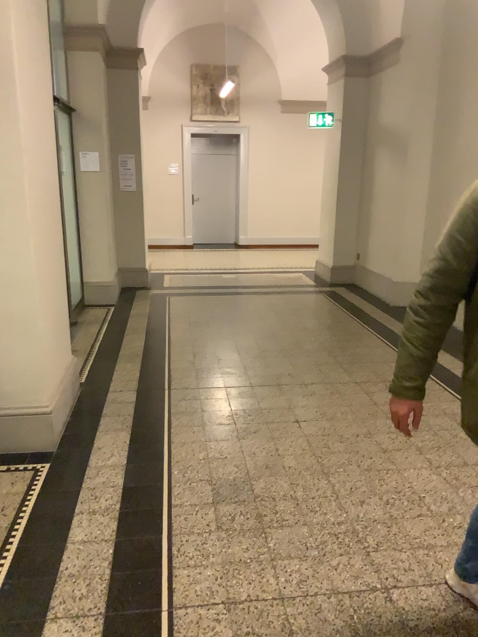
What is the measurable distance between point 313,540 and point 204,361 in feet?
7.61

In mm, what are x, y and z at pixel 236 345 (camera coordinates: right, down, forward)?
(-13, 313, 4805)

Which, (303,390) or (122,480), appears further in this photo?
(303,390)

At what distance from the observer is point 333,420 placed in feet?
11.1

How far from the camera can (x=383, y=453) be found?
2975 mm

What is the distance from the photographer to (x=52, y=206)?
311cm

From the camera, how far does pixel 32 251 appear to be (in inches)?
110

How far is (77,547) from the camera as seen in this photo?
7.18 ft

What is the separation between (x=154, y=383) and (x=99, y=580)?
77.2 inches

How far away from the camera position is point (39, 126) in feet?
9.43

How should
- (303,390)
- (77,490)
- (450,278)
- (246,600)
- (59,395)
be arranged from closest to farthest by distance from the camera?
(450,278) < (246,600) < (77,490) < (59,395) < (303,390)

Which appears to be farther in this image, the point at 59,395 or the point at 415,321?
the point at 59,395

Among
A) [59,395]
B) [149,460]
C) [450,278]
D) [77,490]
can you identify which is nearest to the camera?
[450,278]

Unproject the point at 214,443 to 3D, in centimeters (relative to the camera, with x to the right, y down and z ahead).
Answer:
(-14, 76, 307)

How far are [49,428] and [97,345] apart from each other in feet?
5.57

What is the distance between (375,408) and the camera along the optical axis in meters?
3.58

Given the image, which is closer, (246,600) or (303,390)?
(246,600)

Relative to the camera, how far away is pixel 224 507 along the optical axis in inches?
97.2

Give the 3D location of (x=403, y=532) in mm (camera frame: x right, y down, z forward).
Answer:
(724, 968, 2312)

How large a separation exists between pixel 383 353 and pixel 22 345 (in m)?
3.12

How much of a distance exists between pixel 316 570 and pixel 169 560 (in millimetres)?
588

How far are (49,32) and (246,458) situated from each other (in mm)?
2662

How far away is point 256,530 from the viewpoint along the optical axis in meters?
2.31
